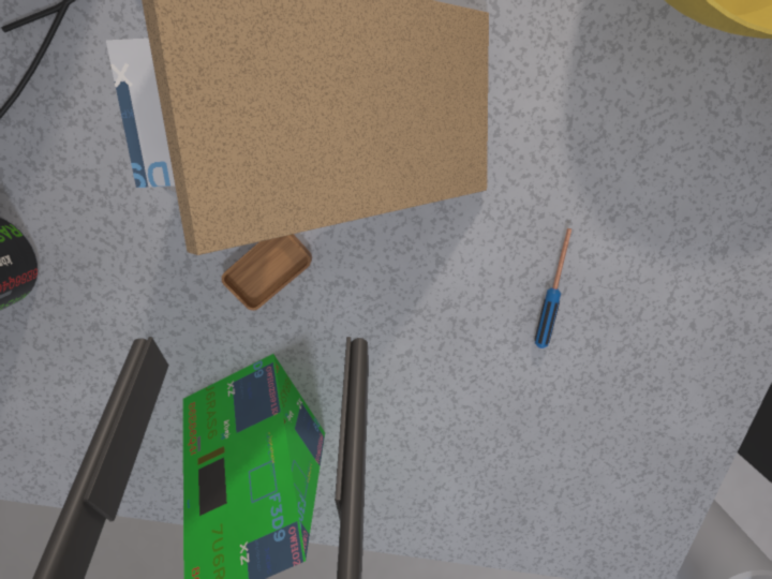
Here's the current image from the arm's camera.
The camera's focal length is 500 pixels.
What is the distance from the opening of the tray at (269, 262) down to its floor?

0.8 cm

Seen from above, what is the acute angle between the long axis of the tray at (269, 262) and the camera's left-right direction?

40°

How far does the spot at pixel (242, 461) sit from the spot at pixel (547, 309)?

26.0 cm

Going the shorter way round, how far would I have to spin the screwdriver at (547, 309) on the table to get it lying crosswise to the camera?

83°

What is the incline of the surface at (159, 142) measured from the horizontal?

0°

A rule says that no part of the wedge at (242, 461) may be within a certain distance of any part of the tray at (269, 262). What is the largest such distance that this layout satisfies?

4.3 cm

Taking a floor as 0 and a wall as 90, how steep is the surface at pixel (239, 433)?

57°

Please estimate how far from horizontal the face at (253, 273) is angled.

0°

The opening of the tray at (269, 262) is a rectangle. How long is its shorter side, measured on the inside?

3.4 cm

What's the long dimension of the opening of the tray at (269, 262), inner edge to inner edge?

6.1 cm

